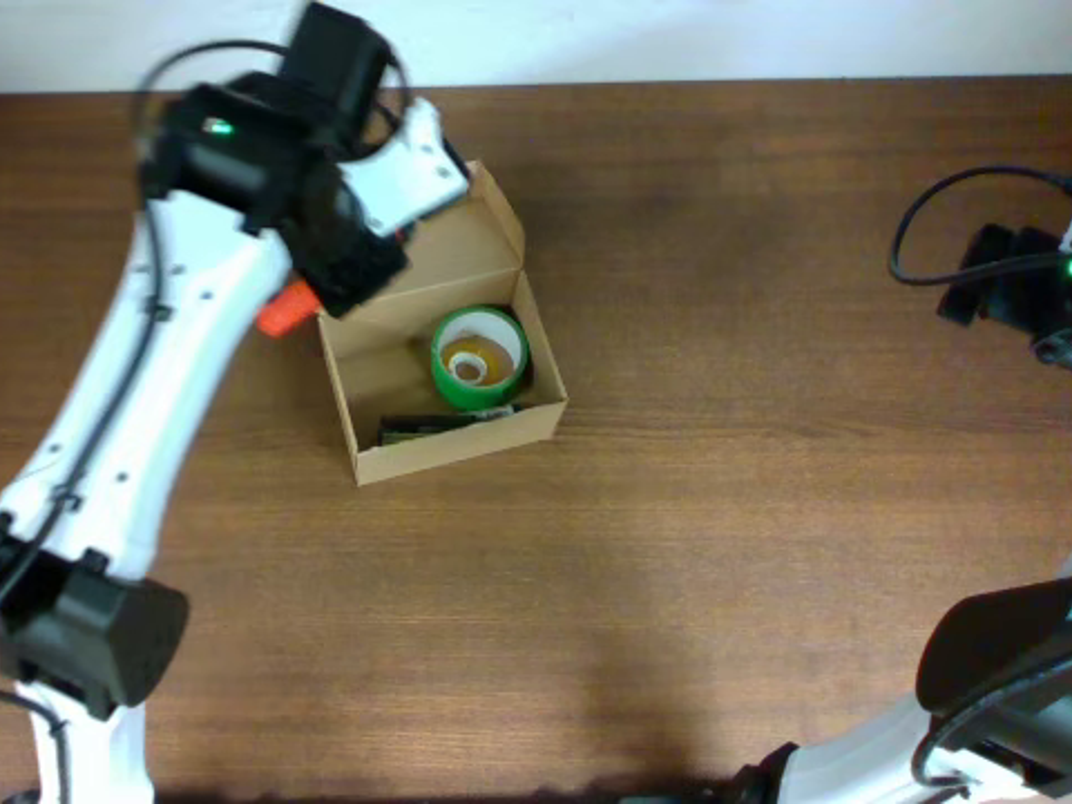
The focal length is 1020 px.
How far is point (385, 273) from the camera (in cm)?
64.9
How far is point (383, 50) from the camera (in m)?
0.566
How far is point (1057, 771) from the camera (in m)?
0.487
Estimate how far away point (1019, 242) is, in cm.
65.7
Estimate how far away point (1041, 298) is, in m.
0.642
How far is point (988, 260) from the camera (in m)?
0.677
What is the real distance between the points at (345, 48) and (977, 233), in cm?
44.8
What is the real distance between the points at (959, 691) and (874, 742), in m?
0.133
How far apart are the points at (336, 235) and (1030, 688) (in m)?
0.419
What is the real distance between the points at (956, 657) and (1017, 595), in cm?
4.8
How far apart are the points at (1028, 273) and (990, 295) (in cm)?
2.8
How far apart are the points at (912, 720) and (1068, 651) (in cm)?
13.8
